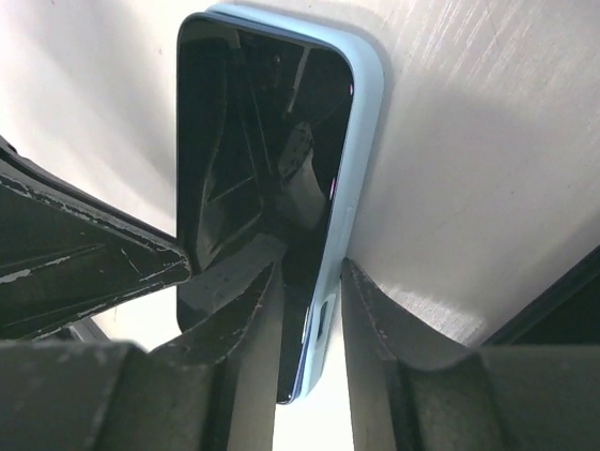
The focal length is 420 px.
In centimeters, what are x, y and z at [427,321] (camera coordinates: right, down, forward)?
(4.2, 3.2, 13.7)

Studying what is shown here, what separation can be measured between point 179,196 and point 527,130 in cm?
12.9

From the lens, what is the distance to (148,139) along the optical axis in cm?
20.4

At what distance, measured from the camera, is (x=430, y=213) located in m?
0.124

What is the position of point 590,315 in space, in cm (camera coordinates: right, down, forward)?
(7.0, 2.2, 9.7)

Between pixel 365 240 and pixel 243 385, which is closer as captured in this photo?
pixel 243 385

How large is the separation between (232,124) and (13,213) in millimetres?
81

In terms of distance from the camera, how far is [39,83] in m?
0.257

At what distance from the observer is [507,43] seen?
0.097 m

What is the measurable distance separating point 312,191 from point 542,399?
10.4 cm

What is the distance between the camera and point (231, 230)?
0.160 meters

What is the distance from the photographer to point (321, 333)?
160 millimetres

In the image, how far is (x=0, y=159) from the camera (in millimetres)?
146

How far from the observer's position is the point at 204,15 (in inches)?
5.24

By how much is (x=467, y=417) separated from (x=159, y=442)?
30 millimetres

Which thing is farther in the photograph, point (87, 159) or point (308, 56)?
point (87, 159)

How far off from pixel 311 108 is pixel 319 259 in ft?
0.160

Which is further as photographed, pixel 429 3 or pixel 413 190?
pixel 413 190

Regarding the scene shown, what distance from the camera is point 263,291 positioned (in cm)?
11.0

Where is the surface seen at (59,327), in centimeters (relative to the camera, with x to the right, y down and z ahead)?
(-8.9, 3.7, 15.7)

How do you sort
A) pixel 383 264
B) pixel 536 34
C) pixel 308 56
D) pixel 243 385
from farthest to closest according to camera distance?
pixel 383 264 > pixel 308 56 > pixel 536 34 > pixel 243 385

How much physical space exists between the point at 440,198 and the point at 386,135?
0.025 metres

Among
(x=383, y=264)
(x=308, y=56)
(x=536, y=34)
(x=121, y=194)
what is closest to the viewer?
(x=536, y=34)
